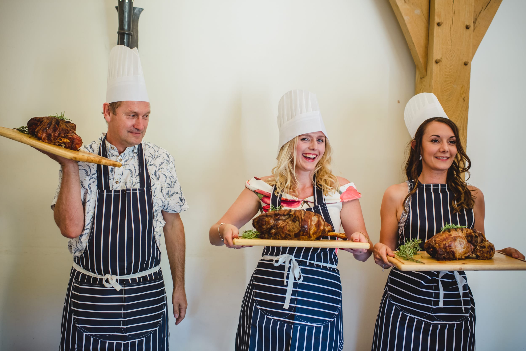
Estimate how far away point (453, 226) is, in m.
2.014
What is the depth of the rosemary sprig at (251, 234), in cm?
205.5
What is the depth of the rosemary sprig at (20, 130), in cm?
196.1
